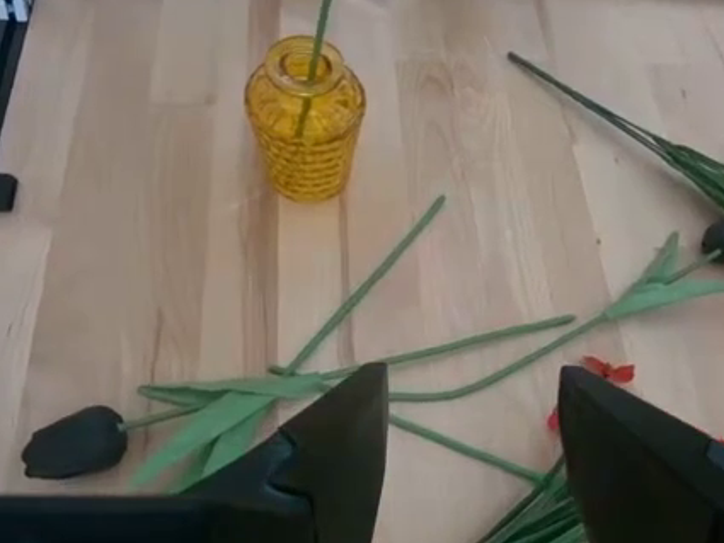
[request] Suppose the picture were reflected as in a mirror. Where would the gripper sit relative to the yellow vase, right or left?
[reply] Left
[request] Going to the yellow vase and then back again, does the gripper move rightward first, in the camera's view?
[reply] No
